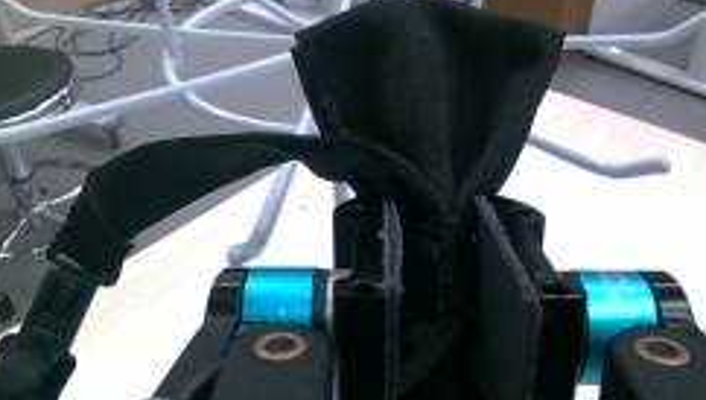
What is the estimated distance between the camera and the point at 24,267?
1324 millimetres

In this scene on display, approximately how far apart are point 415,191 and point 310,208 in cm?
37.6

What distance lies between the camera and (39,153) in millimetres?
1678

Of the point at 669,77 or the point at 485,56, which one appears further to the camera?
the point at 669,77

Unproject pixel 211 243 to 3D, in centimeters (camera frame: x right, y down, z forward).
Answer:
(-10.1, 3.2, 45.5)

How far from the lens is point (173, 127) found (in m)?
1.79

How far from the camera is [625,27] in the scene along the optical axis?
2314 millimetres

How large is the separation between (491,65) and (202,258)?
38.0 cm

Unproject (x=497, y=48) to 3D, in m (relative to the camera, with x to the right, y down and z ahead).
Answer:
(0.021, -0.022, 0.091)

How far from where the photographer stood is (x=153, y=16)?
7.977ft

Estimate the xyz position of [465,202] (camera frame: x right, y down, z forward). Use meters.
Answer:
(0.016, 0.000, 0.088)

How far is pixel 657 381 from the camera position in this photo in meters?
0.06

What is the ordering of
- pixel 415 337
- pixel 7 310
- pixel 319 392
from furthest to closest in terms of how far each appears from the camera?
pixel 7 310, pixel 415 337, pixel 319 392

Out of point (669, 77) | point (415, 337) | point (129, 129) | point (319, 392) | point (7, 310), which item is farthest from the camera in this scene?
point (669, 77)

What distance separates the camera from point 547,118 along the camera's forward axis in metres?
0.58

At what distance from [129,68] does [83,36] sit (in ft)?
1.13

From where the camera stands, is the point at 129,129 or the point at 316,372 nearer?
the point at 316,372

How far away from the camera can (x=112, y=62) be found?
2.13 meters

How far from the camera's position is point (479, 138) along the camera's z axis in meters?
0.09

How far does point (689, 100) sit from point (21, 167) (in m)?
1.80

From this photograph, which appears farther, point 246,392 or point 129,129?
point 129,129

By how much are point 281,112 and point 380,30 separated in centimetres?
179.8

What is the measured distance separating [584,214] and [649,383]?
40.7cm
